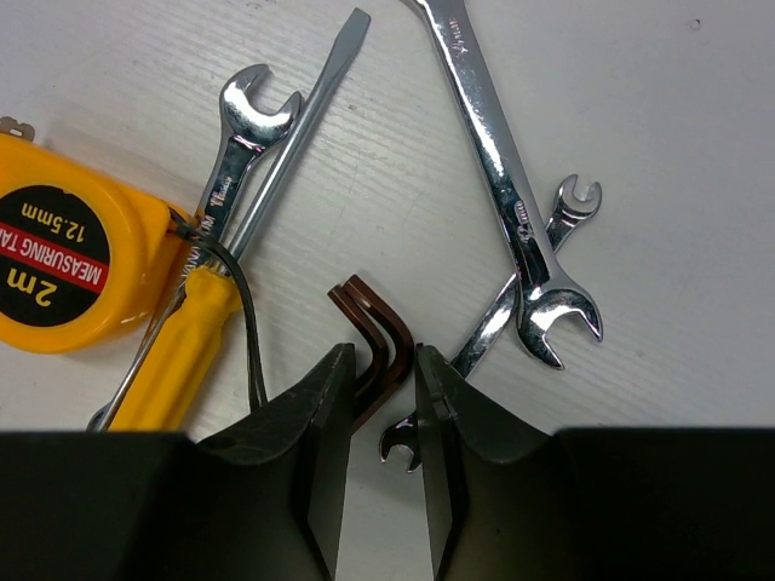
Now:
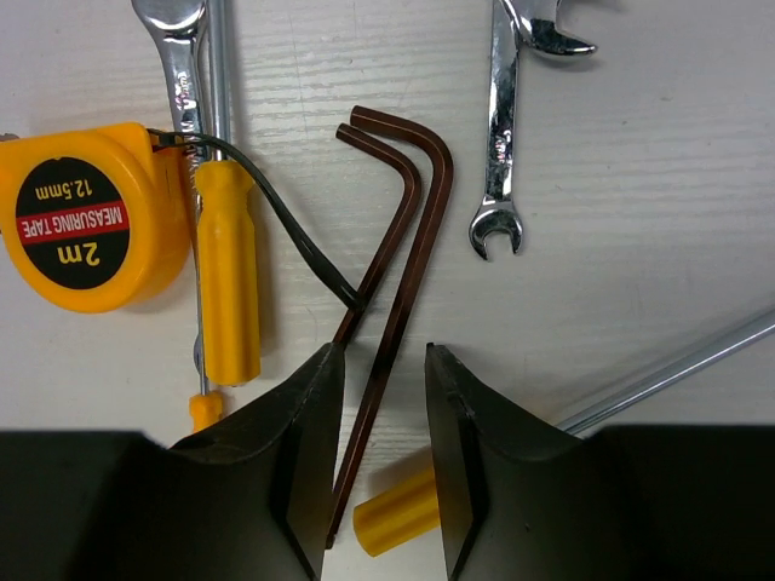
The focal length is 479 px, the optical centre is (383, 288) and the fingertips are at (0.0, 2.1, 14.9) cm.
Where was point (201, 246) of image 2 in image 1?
[160, 342]
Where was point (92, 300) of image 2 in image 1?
[18, 336]
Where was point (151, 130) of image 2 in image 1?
[174, 213]
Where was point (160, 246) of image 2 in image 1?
[120, 322]
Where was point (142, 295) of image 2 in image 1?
[72, 355]
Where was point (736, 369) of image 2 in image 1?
out of view
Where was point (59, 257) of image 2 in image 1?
[9, 277]
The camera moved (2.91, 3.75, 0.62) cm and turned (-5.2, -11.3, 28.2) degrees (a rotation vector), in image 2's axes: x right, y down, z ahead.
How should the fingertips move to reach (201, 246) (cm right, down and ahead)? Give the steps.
Same point in image 1: (160, 342)
Lens distortion: small
Corrected for the turn = (160, 342) rotated by (5.2, 11.3, -28.2) degrees = (302, 368)
Parallax in y = 368 - 246 = 122 px
Pixels from centre = 368 - 288 = 80 px
Depth = (focal length * move down - pixels from centre * move ahead) / parallax = (479 * 3.75 - 80 * 0.62) / 122 = (1796.25 - 49.6) / 122 = 1746.65 / 122 = 14.3 cm
Right of the camera = (x - centre x) * depth / focal length = (201 - 383) * 14.3 / 479 = -5.4 cm
Down from the camera = (y - centre y) * depth / focal length = (246 - 288) * 14.3 / 479 = -1.3 cm
From the fingertips = (right, down, depth) - fingertips = (-5.4, -1.3, 14.3) - (0.0, 2.1, 14.9) = (-5.4, -3.4, -0.6) cm
Would closing now pinch that exact spot? no
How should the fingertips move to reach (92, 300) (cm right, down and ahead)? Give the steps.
Same point in image 1: (18, 336)
Lens distortion: small
Corrected for the turn = (18, 336) rotated by (5.2, 11.3, -28.2) degrees = (197, 416)
Parallax in y = 416 - 300 = 116 px
Pixels from centre = 416 - 288 = 128 px
Depth = (focal length * move down - pixels from centre * move ahead) / parallax = (479 * 3.75 - 128 * 0.62) / 116 = (1796.25 - 79.36) / 116 = 1716.89 / 116 = 14.8 cm
Right of the camera = (x - centre x) * depth / focal length = (92 - 383) * 14.8 / 479 = -9.0 cm
Down from the camera = (y - centre y) * depth / focal length = (300 - 288) * 14.8 / 479 = 0.4 cm
From the fingertips = (right, down, depth) - fingertips = (-9.0, 0.4, 14.8) - (0.0, 2.1, 14.9) = (-9.0, -1.7, -0.1) cm
Would closing now pinch that exact spot? no
